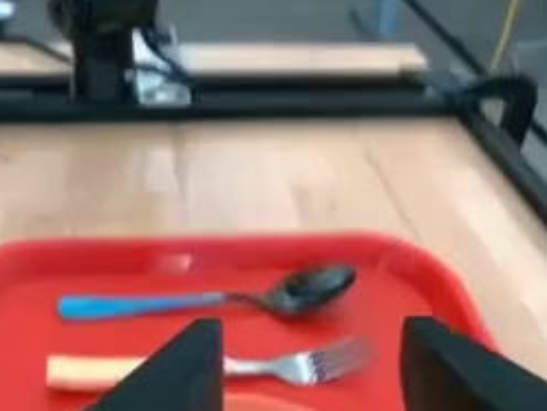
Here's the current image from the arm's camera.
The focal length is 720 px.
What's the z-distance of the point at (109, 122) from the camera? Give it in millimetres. ~683 mm
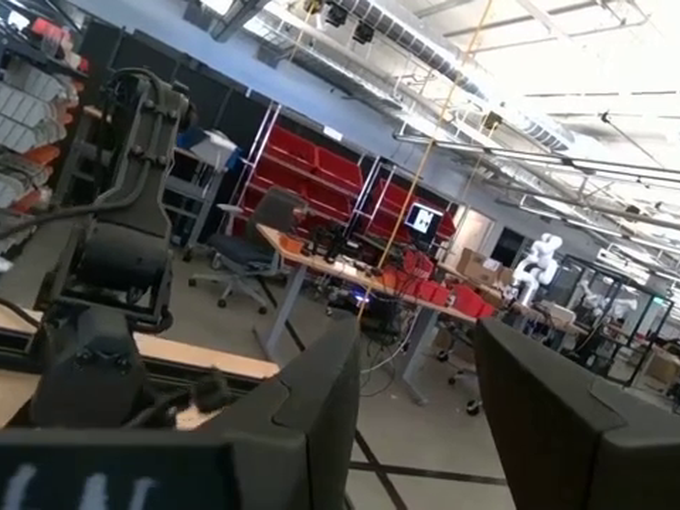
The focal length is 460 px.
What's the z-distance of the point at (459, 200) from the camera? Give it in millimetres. ~5284 mm
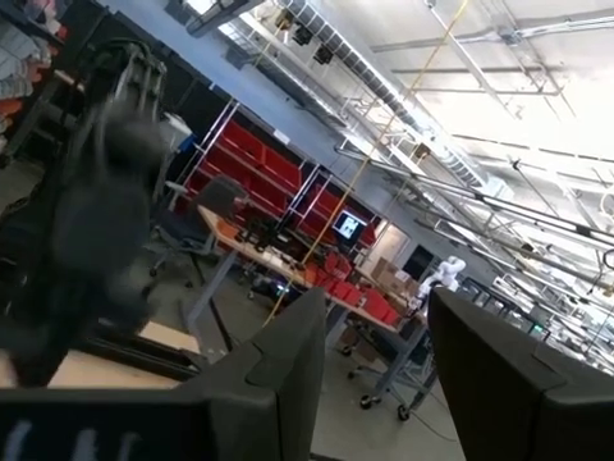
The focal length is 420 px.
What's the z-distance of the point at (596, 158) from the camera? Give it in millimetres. ~3601 mm
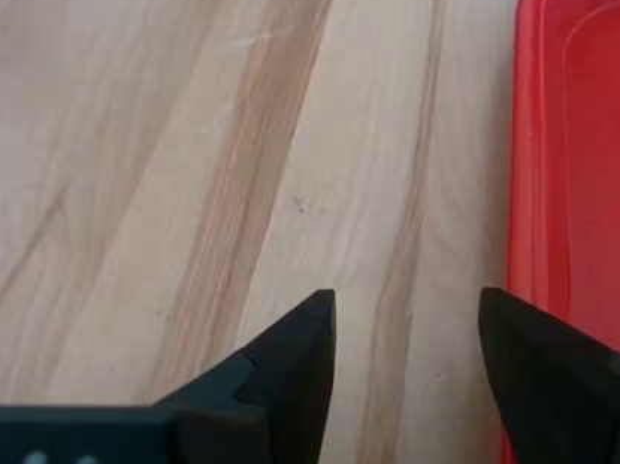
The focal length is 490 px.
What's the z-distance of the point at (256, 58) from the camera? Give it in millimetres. ~193 mm
